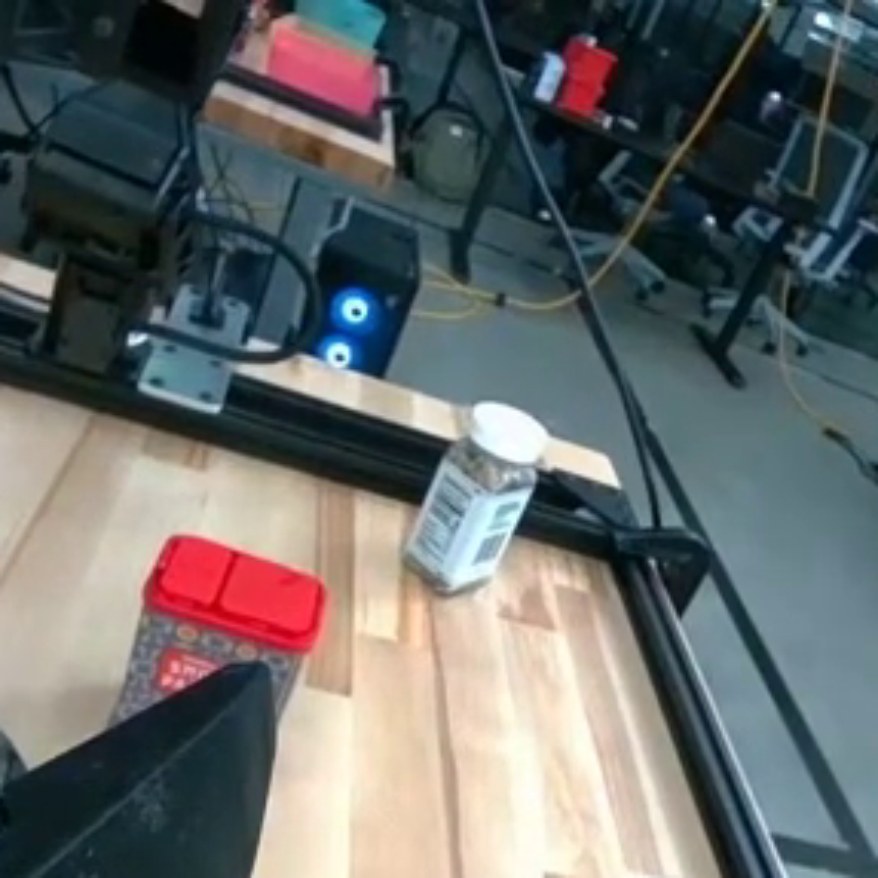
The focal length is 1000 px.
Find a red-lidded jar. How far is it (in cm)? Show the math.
Pixel: (237, 607)
Edge pixels: (139, 624), (302, 665)
Span in pixels = sqrt((302 - 139)**2 + (665 - 624)**2) = 168 px
Real span ~ 6.1 cm
Distance from the camera = focal length * real span / span in pixels = 1000 * 6.1 / 168 = 36.3 cm
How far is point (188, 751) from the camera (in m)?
0.09
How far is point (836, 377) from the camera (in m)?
5.18
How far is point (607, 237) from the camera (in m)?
4.74
